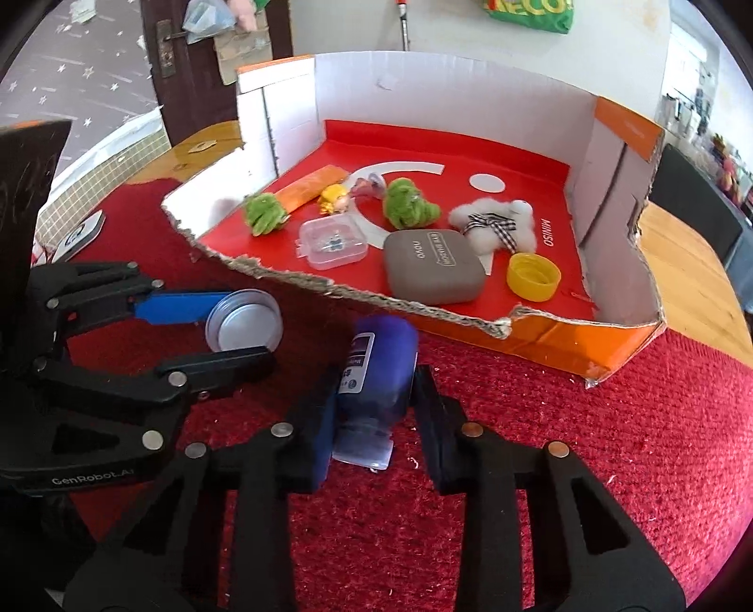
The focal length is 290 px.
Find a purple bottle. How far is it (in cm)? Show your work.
Position in the image: (379, 367)
Edges: (340, 381), (409, 399)
Size in the image = sqrt((409 - 340)^2 + (399 - 381)^2) = 71 px
Real size ≈ 2.5 cm
Distance from the camera = focal length * real size / size in the image = 290 * 2.5 / 71 = 10.2 cm
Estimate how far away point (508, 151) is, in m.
0.221
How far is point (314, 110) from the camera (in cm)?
25.2
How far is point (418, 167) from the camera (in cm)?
24.0
